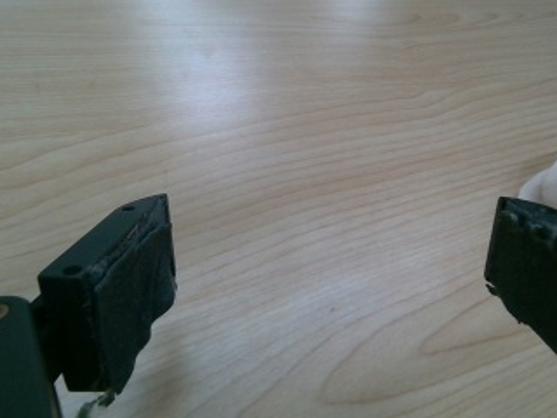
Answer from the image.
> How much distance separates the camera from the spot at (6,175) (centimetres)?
The camera is 14.6 centimetres from the spot at (6,175).
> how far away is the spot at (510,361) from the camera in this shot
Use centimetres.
12.9 centimetres or so.
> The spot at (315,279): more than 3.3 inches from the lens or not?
Yep.
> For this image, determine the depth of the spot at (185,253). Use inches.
Roughly 5.4 inches from the viewpoint.
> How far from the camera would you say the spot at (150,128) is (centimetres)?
The camera is 17.3 centimetres from the spot at (150,128).
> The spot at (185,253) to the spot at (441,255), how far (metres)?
Approximately 0.102 metres.
